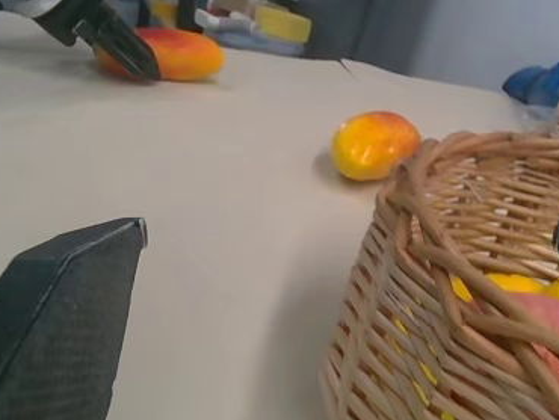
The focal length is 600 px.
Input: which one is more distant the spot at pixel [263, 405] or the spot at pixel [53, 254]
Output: the spot at pixel [263, 405]
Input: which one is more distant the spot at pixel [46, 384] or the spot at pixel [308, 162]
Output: the spot at pixel [308, 162]
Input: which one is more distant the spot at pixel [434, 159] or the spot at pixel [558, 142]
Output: the spot at pixel [558, 142]
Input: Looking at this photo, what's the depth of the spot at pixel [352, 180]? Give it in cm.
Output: 47.3 cm
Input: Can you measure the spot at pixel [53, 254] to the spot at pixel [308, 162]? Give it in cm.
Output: 41.8 cm
